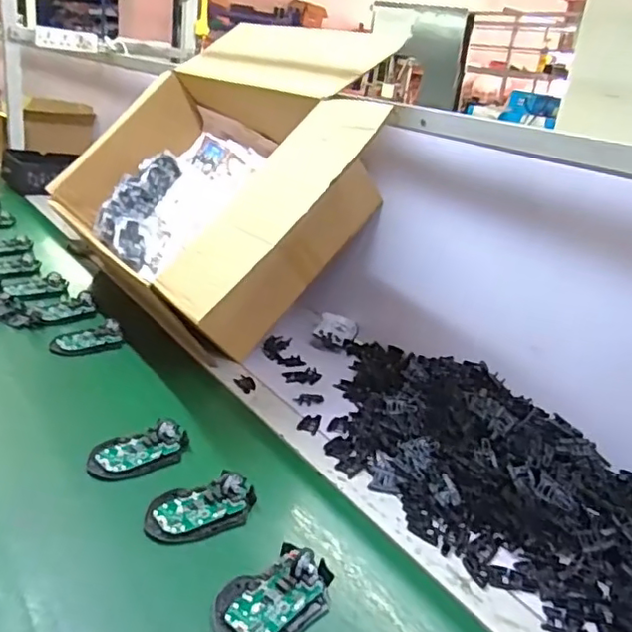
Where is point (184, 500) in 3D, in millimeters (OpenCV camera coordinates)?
(-133, 188, 611)

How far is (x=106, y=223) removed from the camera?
3.632ft

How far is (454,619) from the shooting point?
20.89 inches

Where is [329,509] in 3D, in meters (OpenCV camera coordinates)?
(0.014, 0.207, 0.642)

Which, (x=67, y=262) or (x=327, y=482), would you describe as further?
(x=67, y=262)

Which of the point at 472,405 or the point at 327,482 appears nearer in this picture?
the point at 327,482

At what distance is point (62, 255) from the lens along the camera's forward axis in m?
1.236

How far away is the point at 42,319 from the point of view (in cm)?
95.5

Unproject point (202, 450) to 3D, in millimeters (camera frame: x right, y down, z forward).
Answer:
(-134, 159, 714)

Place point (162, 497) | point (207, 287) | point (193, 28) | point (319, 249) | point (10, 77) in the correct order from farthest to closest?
point (193, 28)
point (10, 77)
point (319, 249)
point (207, 287)
point (162, 497)

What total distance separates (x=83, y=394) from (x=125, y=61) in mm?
1366

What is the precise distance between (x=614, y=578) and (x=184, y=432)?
48.1 centimetres

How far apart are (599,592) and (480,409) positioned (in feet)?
0.789

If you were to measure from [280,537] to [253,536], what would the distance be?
2.6 centimetres

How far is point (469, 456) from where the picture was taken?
721 mm

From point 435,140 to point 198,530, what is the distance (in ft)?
2.150

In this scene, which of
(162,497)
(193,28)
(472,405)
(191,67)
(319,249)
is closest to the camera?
(162,497)

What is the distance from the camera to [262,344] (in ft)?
3.210

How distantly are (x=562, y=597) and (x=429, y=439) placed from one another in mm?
229

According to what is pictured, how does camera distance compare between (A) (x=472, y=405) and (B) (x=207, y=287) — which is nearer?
(B) (x=207, y=287)

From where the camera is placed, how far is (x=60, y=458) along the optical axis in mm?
659

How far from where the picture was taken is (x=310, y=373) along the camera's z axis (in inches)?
36.01

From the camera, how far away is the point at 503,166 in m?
0.864
